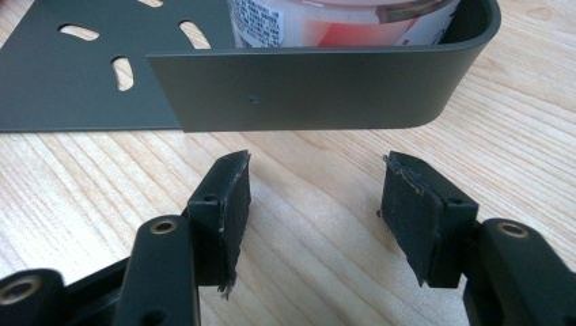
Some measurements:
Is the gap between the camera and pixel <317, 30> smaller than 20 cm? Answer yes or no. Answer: Yes
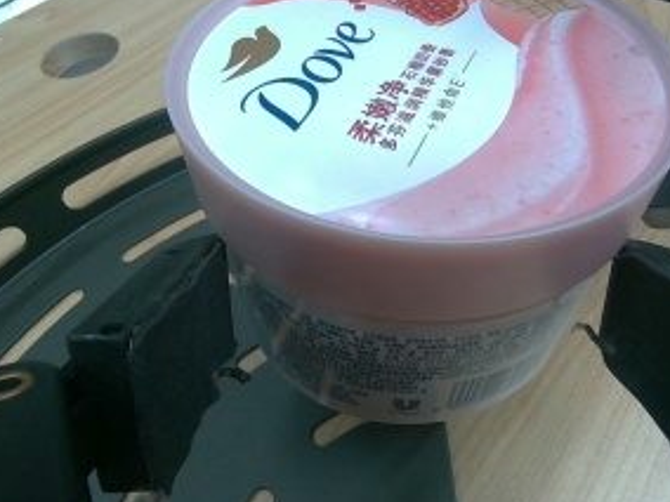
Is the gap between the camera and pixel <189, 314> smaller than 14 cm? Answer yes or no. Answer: Yes
